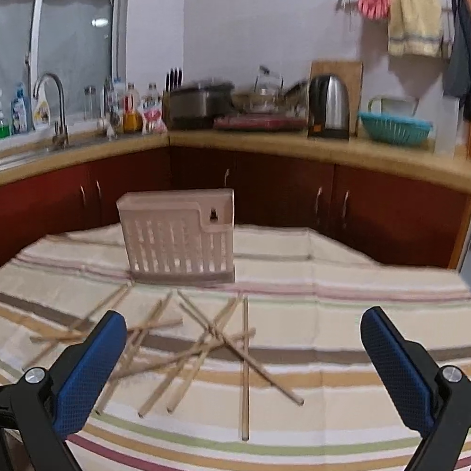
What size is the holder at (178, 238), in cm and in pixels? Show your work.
Real size ~ 16.1 cm
Edges: (174, 191), (178, 285)
Apparent size = sqrt((178 - 174)**2 + (285 - 191)**2) = 94 px
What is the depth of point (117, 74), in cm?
147.2
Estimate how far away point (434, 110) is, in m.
0.93
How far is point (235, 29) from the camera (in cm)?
138.3
